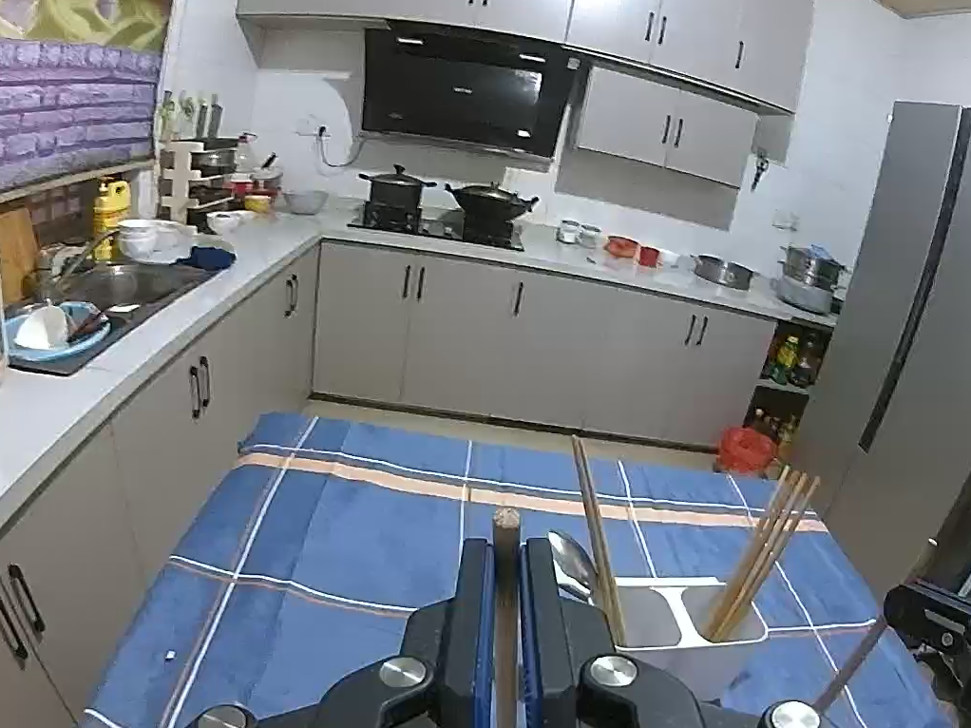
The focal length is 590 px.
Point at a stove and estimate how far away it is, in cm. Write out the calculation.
Location: (455, 227)
Opposite edges: (358, 212), (519, 234)
Apparent size = sqrt((519 - 358)^2 + (234 - 212)^2) = 162 px
Actual size ≈ 71.7 cm
Depth = focal length * actual size / apparent size = 590 * 71.7 / 162 = 261.1 cm
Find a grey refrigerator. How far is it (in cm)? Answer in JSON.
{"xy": [941, 236], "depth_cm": 144.8}
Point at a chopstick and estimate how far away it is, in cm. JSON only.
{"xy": [593, 524], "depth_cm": 46.2}
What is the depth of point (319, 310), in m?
2.322
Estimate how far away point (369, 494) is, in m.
0.673
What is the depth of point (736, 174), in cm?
241.9
